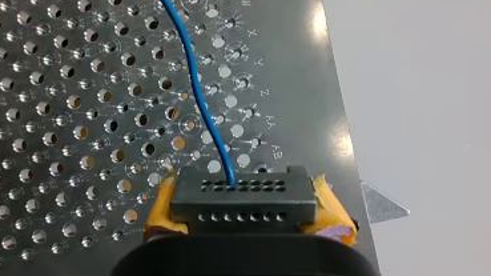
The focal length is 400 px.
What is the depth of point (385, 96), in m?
0.279
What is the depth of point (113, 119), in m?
0.262
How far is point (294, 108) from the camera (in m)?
0.264
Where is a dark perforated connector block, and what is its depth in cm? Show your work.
Location: (268, 206)
Edges: (172, 200), (314, 200)
Size in pixels = 314 - 172 = 142 px
Real size ≈ 3.9 cm
Distance = focal length × real size / size in pixels = 400 × 3.9 / 142 = 11.0 cm
